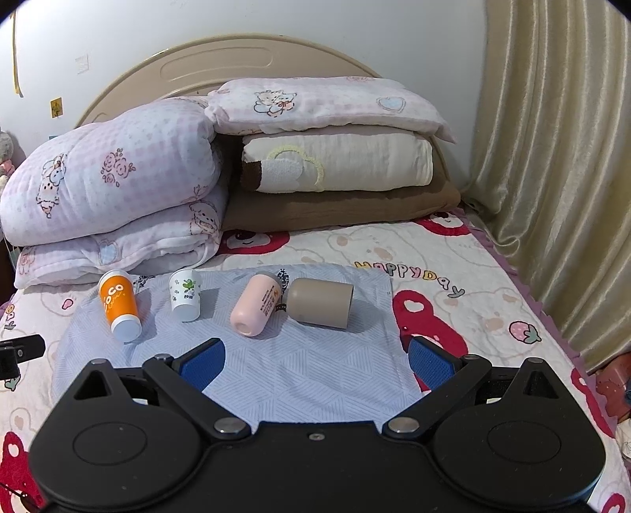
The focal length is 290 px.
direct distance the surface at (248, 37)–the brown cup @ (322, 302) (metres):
0.91
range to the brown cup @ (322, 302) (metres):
0.46
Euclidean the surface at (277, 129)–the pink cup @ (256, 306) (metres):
0.41
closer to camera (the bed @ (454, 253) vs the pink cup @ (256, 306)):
pink cup
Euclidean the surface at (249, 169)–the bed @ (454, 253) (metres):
0.54
